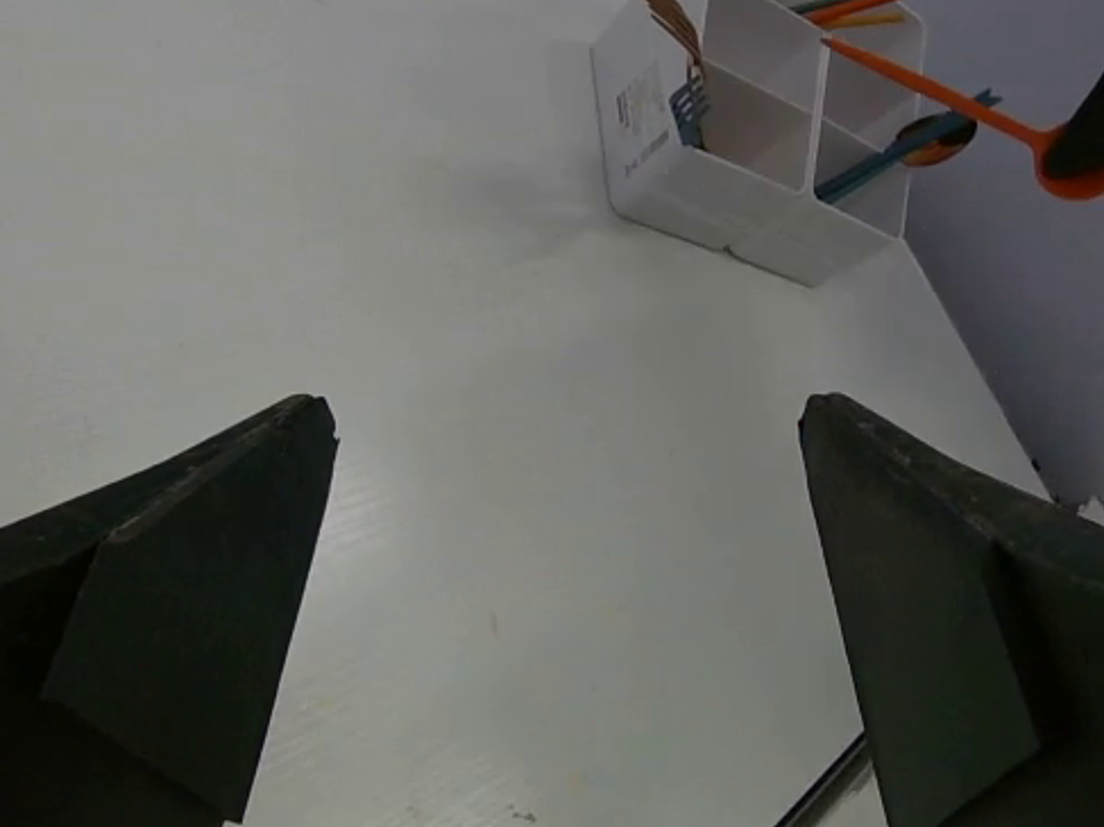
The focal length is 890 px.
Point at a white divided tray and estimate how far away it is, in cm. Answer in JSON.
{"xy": [794, 114], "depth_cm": 52.2}
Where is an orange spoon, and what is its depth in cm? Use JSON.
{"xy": [1098, 182], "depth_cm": 40.8}
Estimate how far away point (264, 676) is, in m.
0.12
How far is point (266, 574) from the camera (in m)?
0.12
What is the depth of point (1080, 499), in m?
0.73
